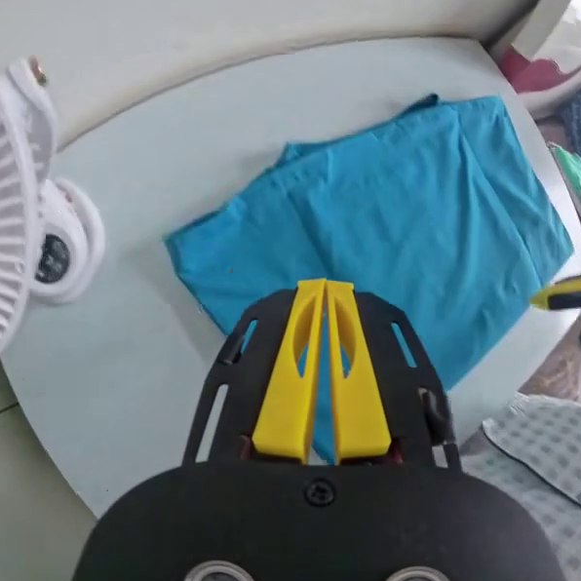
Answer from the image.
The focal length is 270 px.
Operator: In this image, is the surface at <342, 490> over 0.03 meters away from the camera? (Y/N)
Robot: Y
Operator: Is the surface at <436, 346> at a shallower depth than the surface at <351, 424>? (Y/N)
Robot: N
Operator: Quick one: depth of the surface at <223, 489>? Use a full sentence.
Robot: The surface at <223, 489> appears at a camera distance of 0.049 meters.
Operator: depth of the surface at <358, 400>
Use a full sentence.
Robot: From where the picture was taken, the surface at <358, 400> is about 0.070 meters away.
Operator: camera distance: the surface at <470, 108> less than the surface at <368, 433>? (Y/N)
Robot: N
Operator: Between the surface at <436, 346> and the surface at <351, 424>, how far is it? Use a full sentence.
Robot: The direct distance between the surface at <351, 424> and the surface at <436, 346> works out to 0.320 meters.
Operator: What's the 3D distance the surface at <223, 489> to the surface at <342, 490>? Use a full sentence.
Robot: The surface at <342, 490> lies at a distance from the surface at <223, 489> of about 0.025 meters.
